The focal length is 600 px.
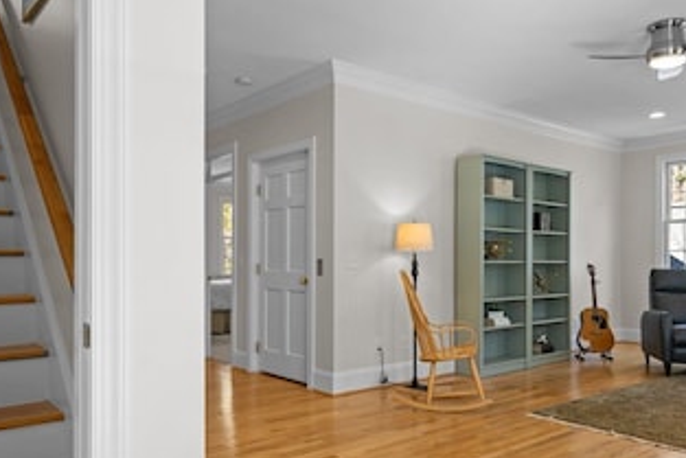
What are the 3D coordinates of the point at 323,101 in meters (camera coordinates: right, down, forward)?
(-0.14, -1.04, 5.10)

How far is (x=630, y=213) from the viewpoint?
7661 mm

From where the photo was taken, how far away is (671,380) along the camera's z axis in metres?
4.97

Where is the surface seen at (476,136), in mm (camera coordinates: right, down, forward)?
(1378, -914, 6029)

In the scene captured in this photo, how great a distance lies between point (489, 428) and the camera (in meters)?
3.67

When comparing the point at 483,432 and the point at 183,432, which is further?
the point at 483,432

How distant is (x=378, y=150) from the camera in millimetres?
5206

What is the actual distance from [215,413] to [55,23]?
2.86 m

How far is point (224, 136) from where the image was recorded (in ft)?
21.5

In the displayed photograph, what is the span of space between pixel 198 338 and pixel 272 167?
14.3ft

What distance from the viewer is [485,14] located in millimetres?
3976

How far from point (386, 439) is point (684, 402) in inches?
93.7

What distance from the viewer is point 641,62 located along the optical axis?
15.5 feet

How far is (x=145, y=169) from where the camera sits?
58.1 inches

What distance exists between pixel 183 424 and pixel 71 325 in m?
0.61

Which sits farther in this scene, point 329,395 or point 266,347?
point 266,347

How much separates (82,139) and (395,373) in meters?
4.20

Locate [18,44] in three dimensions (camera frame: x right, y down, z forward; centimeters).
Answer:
(-140, -79, 281)

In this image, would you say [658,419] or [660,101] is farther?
[660,101]

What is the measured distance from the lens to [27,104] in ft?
7.55

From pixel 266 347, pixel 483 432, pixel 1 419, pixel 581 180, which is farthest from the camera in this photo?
pixel 581 180

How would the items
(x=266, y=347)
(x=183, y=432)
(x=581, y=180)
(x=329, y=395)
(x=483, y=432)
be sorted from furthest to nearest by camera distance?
(x=581, y=180) > (x=266, y=347) > (x=329, y=395) > (x=483, y=432) > (x=183, y=432)

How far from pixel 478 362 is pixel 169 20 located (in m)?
4.58
